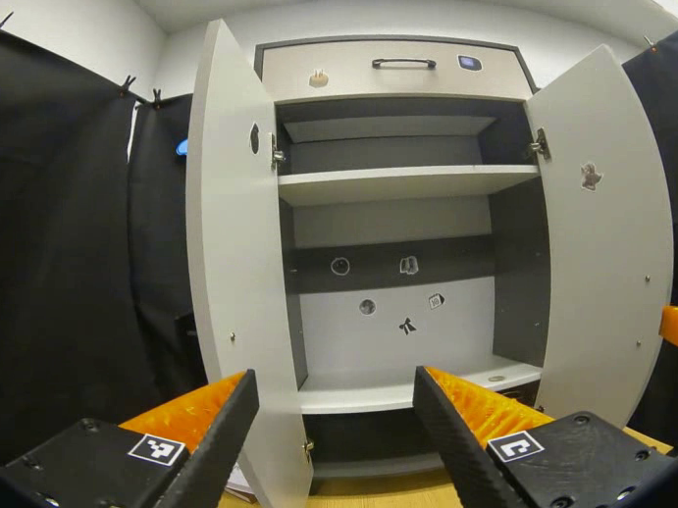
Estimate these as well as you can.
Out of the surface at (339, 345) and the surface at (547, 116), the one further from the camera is the surface at (339, 345).
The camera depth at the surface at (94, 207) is 68.4 cm.
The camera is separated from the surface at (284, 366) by 42.1 cm.
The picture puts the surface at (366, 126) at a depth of 59.8 cm.
